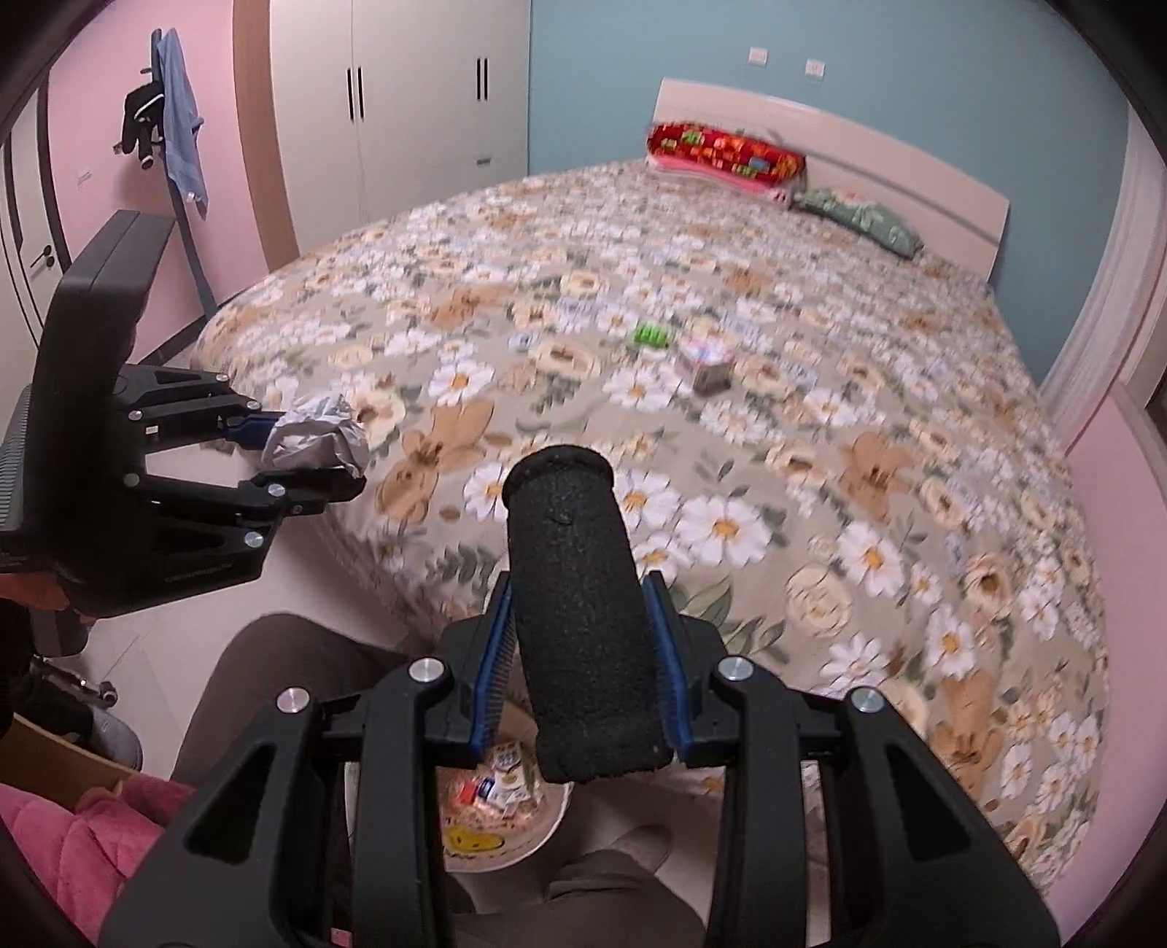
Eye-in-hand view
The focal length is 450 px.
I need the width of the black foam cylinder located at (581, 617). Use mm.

30 mm.

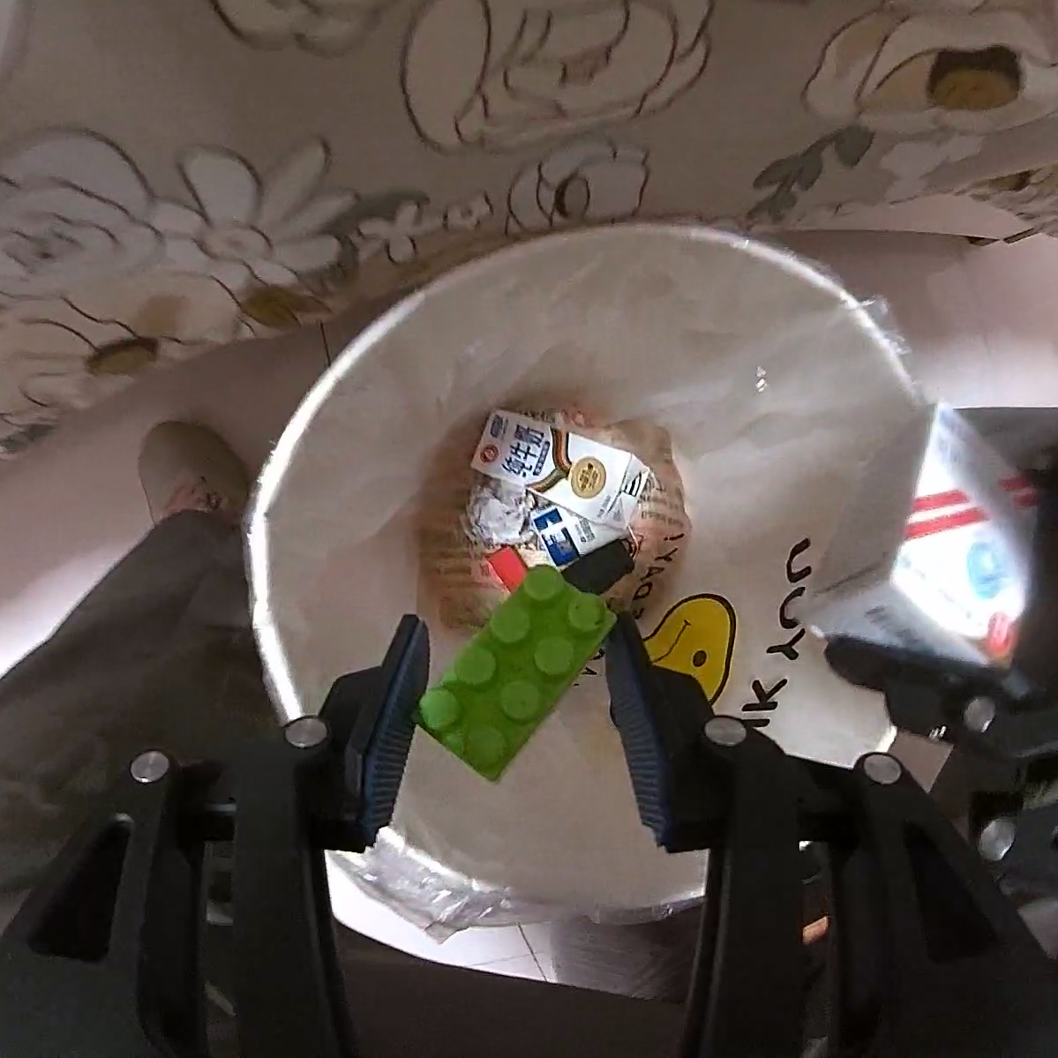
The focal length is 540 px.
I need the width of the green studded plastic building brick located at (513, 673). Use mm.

20 mm.

